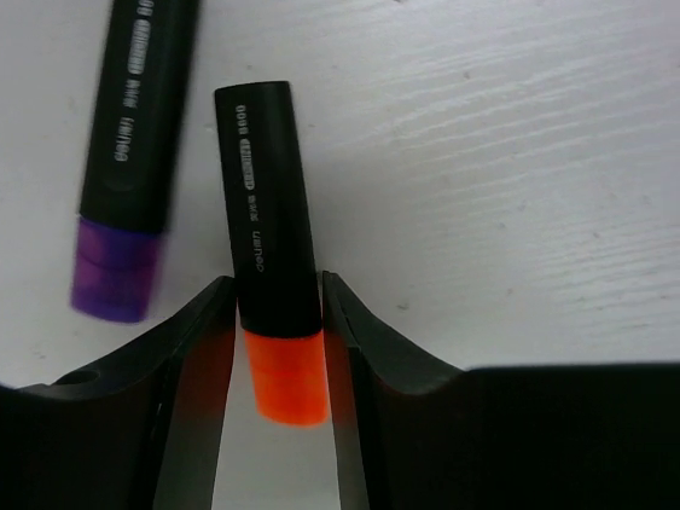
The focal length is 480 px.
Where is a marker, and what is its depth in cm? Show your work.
Location: (152, 27)
Edges: (91, 136), (177, 149)
Size in the image = √((177 − 91)² + (149 − 136)²) = 87 px
Physical size ≈ 2.5 cm
Depth = focal length × physical size / size in the image = 480 × 2.5 / 87 = 13.8 cm
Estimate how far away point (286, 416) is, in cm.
15.2
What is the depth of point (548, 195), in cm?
13.9
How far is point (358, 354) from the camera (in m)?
0.084
